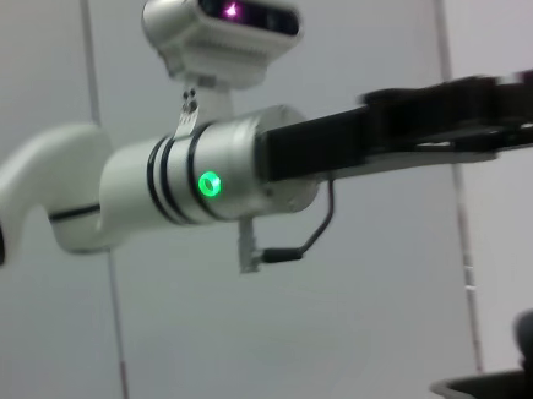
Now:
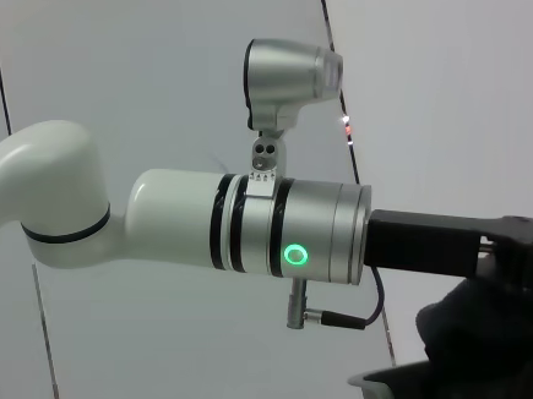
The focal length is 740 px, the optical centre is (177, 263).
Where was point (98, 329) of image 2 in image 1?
[169, 307]
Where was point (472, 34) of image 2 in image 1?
out of view
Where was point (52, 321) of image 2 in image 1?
[123, 295]
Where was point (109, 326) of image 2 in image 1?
[180, 304]
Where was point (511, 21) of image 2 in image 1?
out of view
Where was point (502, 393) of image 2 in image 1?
out of view
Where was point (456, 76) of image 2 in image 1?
out of view
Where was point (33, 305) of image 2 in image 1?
[106, 278]
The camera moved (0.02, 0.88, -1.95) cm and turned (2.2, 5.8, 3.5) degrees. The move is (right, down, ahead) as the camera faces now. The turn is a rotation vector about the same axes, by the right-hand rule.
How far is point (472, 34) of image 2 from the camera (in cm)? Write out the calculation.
Match in image 1: out of view, so can't triangulate
Estimated depth ≈ 70.6 cm
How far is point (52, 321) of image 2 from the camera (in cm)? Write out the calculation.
Match in image 1: (123, 295)
Lens distortion: small
With the camera's turn undone = (123, 295) rotated by (-2.2, -5.8, -3.5) degrees = (50, 330)
Disparity in y = 330 − 321 = 9 px, too small to triangulate
Estimated depth ≈ 83.3 cm
